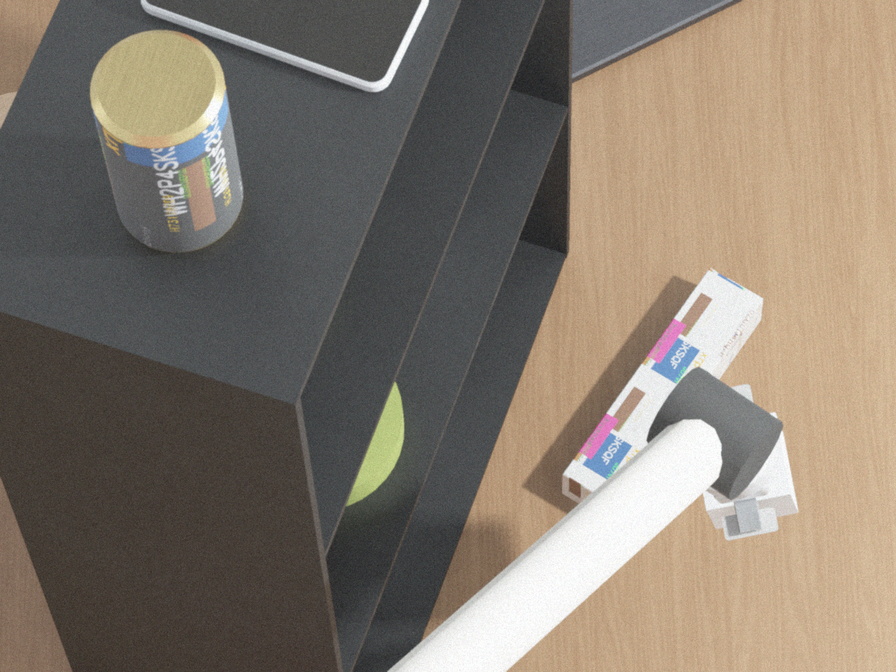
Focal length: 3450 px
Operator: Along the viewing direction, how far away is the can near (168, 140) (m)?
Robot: It's 1.67 m away.
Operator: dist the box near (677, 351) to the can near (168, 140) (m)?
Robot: Straight line: 0.84 m.
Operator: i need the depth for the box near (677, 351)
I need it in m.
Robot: Its depth is about 2.45 m.
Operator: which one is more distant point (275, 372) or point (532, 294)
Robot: Point (532, 294) sits farther back.
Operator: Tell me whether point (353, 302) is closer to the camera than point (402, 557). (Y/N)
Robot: Y
